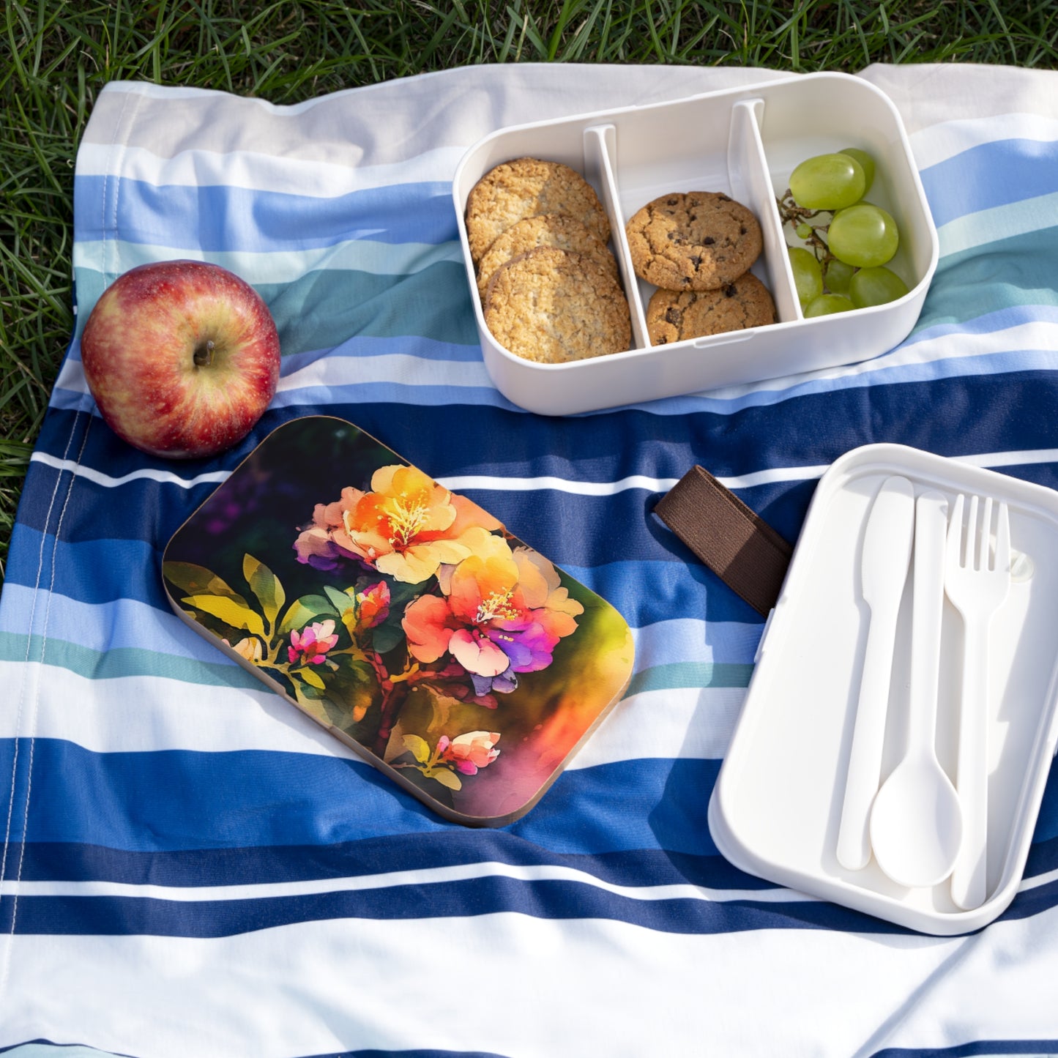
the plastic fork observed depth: 58.7 centimetres
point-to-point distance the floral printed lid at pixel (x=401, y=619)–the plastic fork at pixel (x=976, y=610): 21.2 centimetres
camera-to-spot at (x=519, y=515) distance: 63.0 centimetres
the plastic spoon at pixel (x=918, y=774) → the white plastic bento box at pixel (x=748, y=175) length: 24.1 centimetres
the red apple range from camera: 60.5 centimetres
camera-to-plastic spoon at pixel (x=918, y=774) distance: 56.9 centimetres
